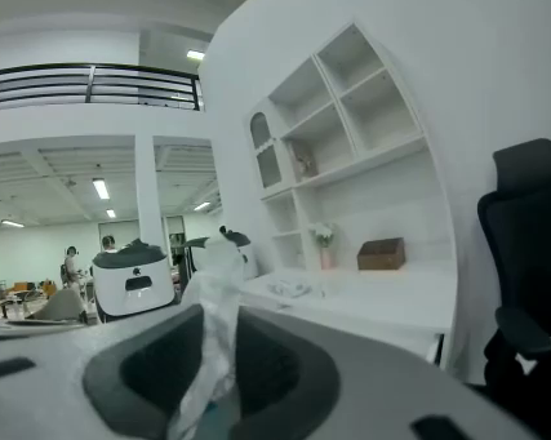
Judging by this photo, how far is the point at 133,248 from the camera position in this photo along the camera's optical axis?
996mm

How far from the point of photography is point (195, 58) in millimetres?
3334

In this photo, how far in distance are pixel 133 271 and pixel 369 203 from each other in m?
1.415

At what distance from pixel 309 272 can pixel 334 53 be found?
122.8 cm

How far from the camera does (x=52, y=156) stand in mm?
1445

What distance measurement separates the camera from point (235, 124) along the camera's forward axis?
1.818 meters

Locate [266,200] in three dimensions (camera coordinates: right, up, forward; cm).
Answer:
(-5.9, 13.1, 132.8)

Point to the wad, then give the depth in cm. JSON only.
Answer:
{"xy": [213, 321], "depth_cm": 9.7}

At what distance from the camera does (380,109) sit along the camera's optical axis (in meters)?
0.934

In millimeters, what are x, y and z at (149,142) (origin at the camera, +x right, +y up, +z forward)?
(-1342, 864, 1723)

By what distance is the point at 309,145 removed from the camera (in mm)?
1273

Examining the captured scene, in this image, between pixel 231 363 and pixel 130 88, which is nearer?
pixel 231 363

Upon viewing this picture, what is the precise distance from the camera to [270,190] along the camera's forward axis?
4.142 feet

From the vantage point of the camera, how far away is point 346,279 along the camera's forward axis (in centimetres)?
91.7

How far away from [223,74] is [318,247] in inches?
81.99

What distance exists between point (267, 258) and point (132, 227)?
13.486 ft

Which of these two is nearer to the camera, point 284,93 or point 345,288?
point 345,288
